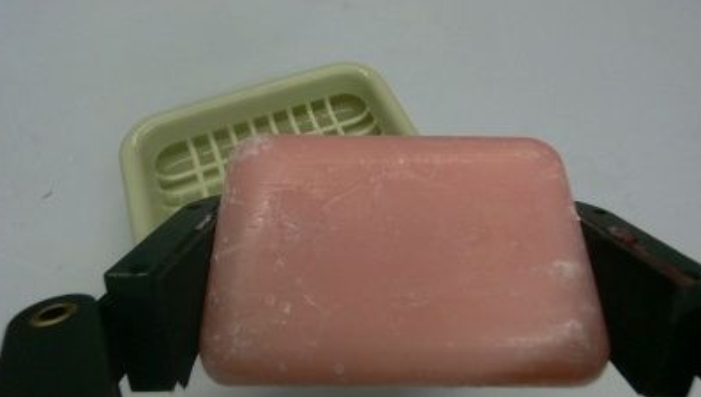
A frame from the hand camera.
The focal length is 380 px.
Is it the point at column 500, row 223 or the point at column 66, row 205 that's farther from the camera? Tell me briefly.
The more distant is the point at column 66, row 205.
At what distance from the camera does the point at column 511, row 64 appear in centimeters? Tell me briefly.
23.6 cm from the camera.
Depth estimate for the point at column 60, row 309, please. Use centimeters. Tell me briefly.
Roughly 6.3 cm from the viewpoint.
